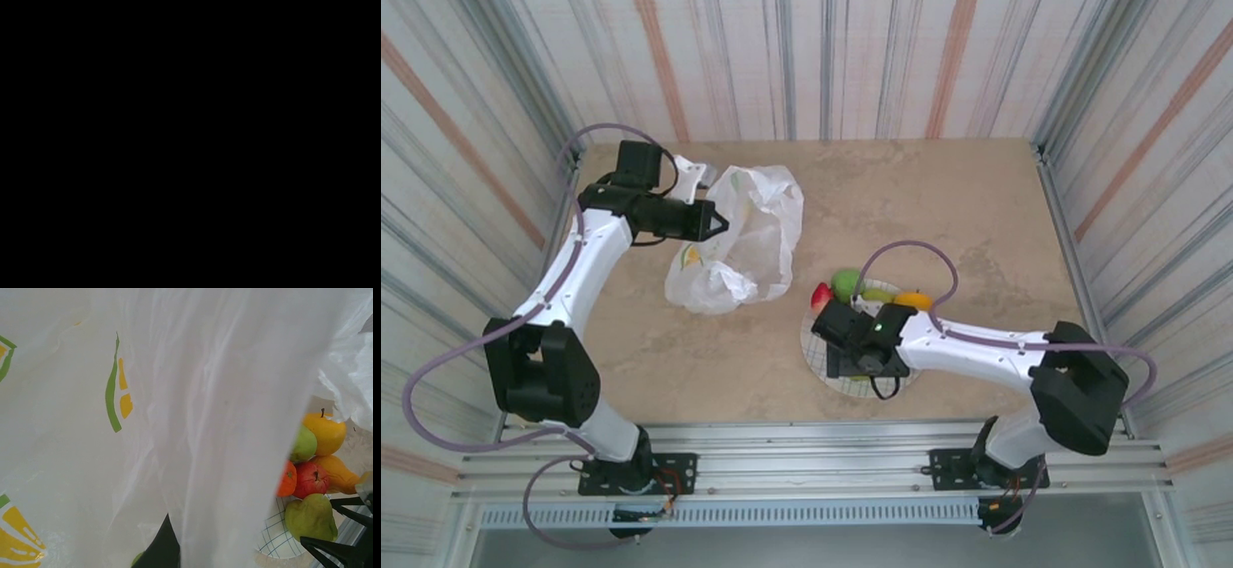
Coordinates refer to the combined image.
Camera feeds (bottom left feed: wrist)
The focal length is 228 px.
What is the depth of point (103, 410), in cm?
28.4
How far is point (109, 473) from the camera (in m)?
0.275
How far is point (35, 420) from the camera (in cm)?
25.1
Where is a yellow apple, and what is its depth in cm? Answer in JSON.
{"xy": [323, 431], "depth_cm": 36.3}
